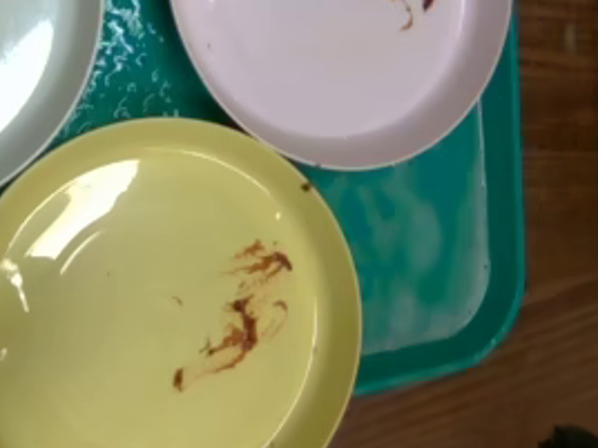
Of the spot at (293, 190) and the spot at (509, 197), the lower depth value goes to the spot at (293, 190).
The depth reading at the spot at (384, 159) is 36.1 cm.
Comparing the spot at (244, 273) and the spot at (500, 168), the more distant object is the spot at (500, 168).
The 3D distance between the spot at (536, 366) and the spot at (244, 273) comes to 20.5 cm.
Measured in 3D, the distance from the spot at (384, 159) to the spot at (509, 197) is 8.8 cm.
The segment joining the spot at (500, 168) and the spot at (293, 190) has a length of 13.2 cm.
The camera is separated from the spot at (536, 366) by 45.0 cm.
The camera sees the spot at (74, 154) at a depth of 28.8 cm.
